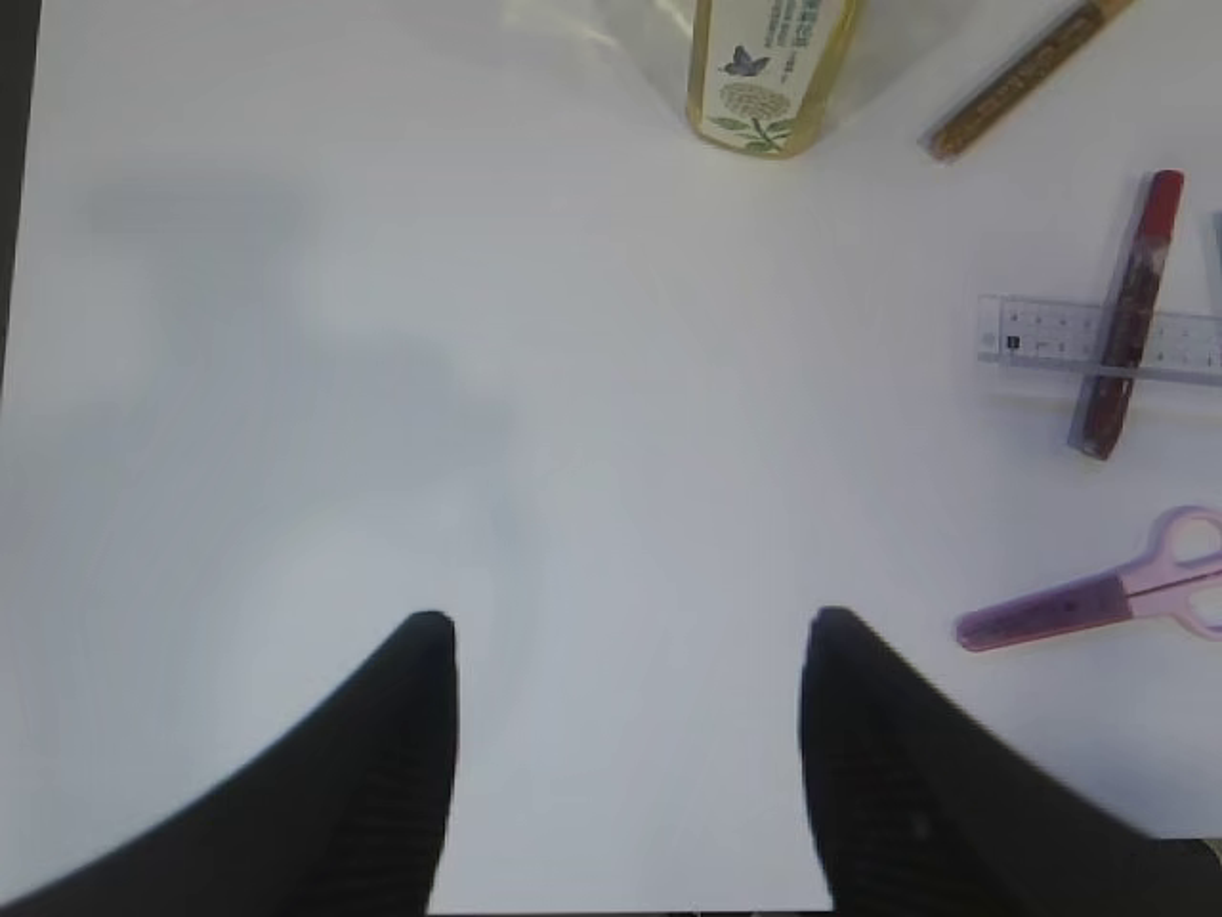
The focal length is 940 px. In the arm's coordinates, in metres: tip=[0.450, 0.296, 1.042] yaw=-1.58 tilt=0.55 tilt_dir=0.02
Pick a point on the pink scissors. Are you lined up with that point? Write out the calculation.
Pink scissors: at (1110, 587)
Where the gripper would land: (630, 621)
Error right in the image ≈ 0.196 m
Error up in the image ≈ 0.017 m
Image right, in the arm's axes = (cos(yaw), sin(yaw)) = (cos(-1.58), sin(-1.58)) = (-0.009, -1.000)
Image up, in the arm's axes = (-sin(yaw), cos(yaw)) = (1.000, -0.009)
Move = error right × image right + error up × image up = 0.196 × (-0.009, -1.000) + 0.017 × (1.000, -0.009) = (0.015, -0.196) m
Target = tip + move = (0.450, 0.296) + (0.015, -0.196) = (0.465, 0.100) m
Distance to move = √(0.015² + (-0.196)²) = 0.197 m
Lined up (within 0.02 m)? 0.197 ≥ 0.02, so no
